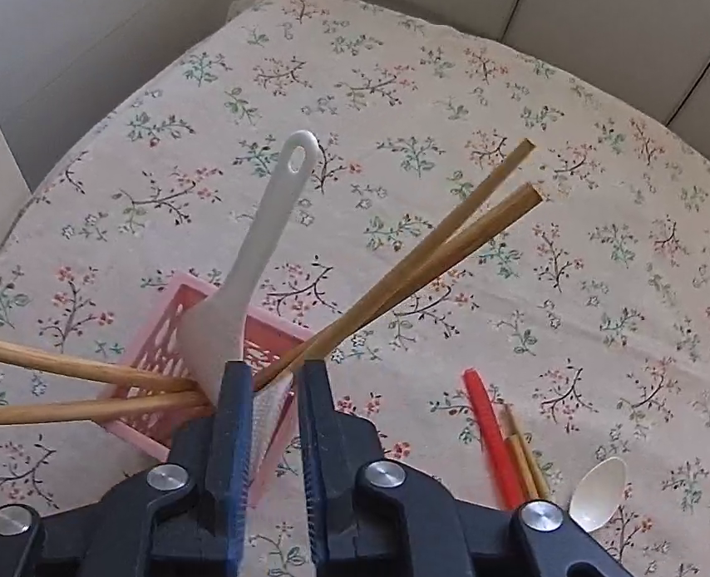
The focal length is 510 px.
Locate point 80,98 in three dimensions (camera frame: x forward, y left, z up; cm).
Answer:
(46.9, 29.5, 20.6)

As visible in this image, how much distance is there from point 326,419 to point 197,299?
5.36 inches

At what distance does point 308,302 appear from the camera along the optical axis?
1.092 feet

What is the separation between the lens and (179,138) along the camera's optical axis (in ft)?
1.209

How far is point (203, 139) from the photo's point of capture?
0.376 meters

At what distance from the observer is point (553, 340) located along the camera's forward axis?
0.358 m

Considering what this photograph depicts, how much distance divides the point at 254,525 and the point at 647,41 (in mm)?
996

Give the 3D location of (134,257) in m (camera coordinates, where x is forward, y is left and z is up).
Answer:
(0.318, 0.147, 0.020)

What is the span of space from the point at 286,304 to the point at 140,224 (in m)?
0.118

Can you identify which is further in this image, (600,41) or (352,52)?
(600,41)

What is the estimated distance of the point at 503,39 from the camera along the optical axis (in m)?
0.913

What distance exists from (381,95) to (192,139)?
0.175 metres

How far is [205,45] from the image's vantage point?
413 mm

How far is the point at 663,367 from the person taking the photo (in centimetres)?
36.3

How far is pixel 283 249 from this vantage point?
0.349 meters

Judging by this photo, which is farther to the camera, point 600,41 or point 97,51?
point 600,41

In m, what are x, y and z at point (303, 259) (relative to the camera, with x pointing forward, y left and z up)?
(0.348, 0.035, 0.020)

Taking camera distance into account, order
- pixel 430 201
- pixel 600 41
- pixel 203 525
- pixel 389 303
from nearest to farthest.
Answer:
pixel 203 525 → pixel 389 303 → pixel 430 201 → pixel 600 41

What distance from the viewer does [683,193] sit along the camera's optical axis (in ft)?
1.509

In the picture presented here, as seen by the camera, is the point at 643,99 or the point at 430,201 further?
the point at 643,99

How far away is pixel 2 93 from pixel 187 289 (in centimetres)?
33.1

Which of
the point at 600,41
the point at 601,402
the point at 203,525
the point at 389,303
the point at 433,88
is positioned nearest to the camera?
the point at 203,525

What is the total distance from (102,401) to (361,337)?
18.3 centimetres
